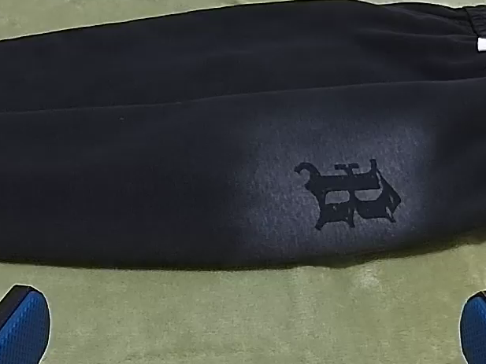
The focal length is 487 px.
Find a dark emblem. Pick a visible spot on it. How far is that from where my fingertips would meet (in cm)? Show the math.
Where the fingertips would meet: pixel (260, 287), depth ≈ 12.9 cm
Dark emblem: pixel (348, 204), depth ≈ 32.5 cm
Forward = object depth − fingertip depth = 32.5 − 12.9 = 19.6 cm
Right of the fingertips ≈ 6.2 cm
Down from the fingertips ≈ -0.2 cm
Distance = √(forward² + right² + down²) = √(19.6² + 6.2² + (-0.2)²) = 20.6 cm
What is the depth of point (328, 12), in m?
0.515
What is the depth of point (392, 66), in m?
0.466
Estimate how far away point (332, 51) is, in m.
0.480
